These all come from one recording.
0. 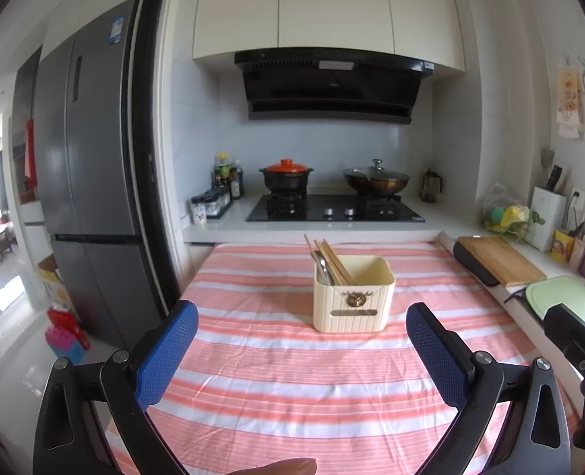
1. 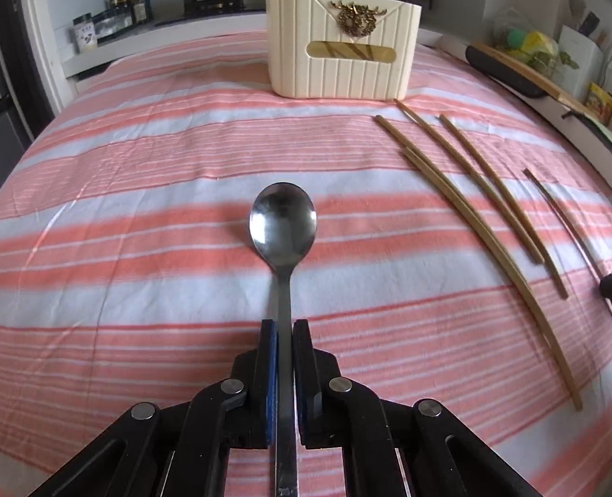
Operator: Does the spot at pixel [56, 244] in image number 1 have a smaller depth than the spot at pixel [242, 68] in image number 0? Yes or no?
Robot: yes
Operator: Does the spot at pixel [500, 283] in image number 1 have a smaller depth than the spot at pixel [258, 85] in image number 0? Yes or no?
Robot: yes
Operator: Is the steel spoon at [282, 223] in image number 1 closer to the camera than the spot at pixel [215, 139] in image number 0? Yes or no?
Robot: yes
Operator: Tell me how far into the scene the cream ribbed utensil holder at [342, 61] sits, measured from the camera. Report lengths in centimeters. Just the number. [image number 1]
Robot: 25.4
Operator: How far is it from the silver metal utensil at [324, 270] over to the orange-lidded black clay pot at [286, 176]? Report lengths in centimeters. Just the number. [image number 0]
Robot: 62.2
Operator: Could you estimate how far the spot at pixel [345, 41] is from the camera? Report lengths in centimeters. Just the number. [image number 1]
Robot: 23.6
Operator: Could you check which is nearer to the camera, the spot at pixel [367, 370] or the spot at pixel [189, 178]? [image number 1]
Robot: spot at pixel [367, 370]
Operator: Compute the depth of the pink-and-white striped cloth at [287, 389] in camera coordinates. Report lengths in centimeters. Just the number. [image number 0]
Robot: 37.5
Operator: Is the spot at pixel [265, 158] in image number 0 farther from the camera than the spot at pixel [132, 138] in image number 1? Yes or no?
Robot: yes
